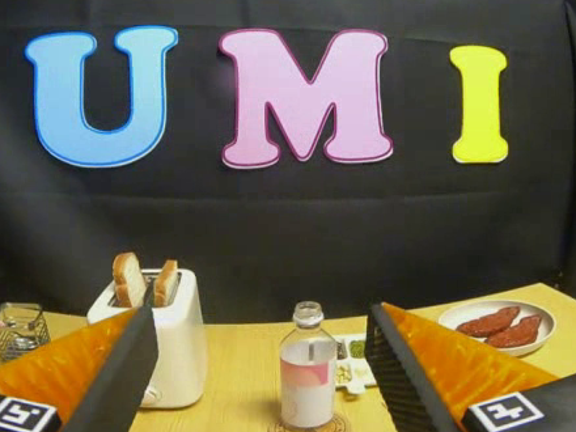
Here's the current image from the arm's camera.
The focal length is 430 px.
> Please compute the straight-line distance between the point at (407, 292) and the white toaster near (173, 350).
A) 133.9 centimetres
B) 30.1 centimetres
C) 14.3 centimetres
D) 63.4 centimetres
D) 63.4 centimetres
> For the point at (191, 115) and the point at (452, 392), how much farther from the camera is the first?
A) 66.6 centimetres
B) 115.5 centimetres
A) 66.6 centimetres
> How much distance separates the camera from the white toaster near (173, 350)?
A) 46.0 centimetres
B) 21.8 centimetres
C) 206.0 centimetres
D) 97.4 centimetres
A) 46.0 centimetres
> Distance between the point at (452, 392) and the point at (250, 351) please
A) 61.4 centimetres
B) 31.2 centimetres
A) 61.4 centimetres
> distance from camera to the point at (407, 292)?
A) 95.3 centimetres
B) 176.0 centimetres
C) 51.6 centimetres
A) 95.3 centimetres
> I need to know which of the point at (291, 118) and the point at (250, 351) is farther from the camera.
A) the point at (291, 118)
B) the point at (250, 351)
A) the point at (291, 118)
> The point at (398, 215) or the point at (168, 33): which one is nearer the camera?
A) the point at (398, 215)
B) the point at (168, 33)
B) the point at (168, 33)
